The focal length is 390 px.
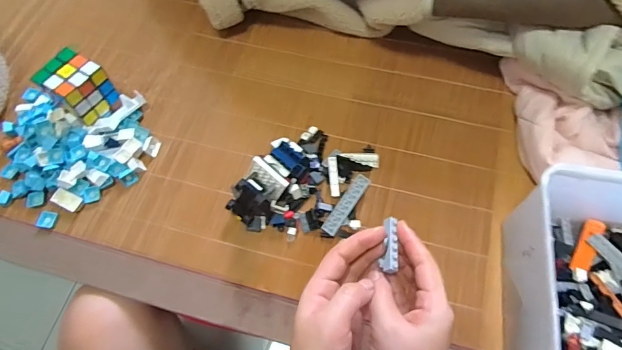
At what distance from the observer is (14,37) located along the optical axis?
581mm

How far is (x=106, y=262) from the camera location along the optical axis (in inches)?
16.99

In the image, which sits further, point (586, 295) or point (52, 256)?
point (52, 256)

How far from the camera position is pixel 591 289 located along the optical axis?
0.372 meters

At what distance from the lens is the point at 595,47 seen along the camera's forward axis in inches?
15.78

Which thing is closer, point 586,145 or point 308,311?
point 308,311

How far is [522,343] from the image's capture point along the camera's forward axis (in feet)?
1.163

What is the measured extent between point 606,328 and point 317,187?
30.8cm

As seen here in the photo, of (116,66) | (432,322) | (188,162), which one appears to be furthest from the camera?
(116,66)

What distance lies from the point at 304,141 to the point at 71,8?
45.2 centimetres

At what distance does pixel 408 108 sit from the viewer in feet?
1.718

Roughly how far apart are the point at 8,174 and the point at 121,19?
0.286m

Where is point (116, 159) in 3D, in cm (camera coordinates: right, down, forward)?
(-24.2, -1.9, 48.9)

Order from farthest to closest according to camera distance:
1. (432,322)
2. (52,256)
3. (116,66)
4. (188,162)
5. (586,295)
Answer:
(116,66) > (188,162) > (52,256) > (586,295) > (432,322)

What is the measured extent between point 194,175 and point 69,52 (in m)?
0.213

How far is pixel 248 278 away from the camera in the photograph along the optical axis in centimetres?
44.4

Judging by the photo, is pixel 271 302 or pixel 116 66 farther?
pixel 116 66

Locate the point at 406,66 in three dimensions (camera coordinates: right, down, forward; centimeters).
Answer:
(13.4, -15.1, 55.1)

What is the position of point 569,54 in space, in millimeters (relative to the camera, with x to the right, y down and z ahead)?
(274, -128, 418)

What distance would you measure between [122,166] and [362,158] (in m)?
0.298

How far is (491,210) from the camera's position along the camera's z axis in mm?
458

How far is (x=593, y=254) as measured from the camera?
1.306 feet

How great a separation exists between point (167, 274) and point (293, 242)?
14.4 cm
